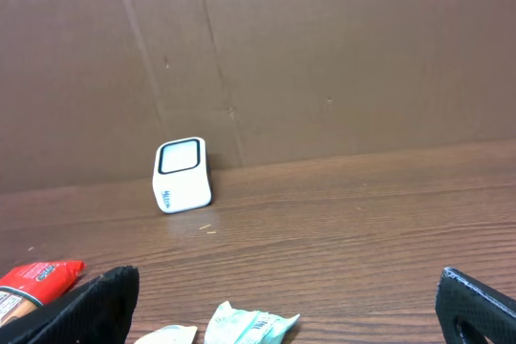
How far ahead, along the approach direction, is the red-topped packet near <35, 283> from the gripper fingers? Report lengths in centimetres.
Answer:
That'd be 19.7 centimetres.
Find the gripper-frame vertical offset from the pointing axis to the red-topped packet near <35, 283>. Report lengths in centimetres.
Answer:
It's 19.6 centimetres down in the gripper's frame.
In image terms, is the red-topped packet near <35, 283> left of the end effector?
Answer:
Yes.
